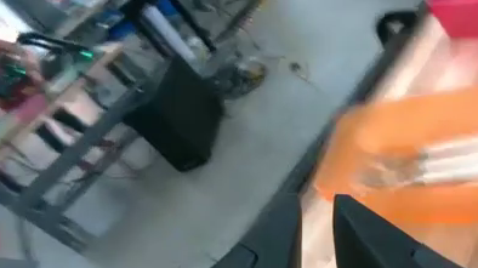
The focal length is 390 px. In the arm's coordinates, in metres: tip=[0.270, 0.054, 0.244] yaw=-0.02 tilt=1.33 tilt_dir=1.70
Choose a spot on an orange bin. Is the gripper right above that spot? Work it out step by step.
Orange bin: at (431, 163)
Where the gripper would land: below the picture
Error right in the picture ≈ 0.036 m
Error up in the picture ≈ 0.258 m
Picture right, in the arm's axes = (cos(yaw), sin(yaw)) = (cos(-0.02), sin(-0.02)) = (1.000, -0.020)
Picture up, in the arm's axes = (-sin(yaw), cos(yaw)) = (0.020, 1.000)
Move = error right × picture right + error up × picture up = 0.036 × (1.000, -0.020) + 0.258 × (0.020, 1.000) = (0.041, 0.257) m
New position = tip + move = (0.270, 0.054) + (0.041, 0.257) = (0.311, 0.311) m
Length of the move = √(0.041² + 0.257²) = 0.260 m
Lined up (within 0.02 m)? 0.260 ≥ 0.02, so no
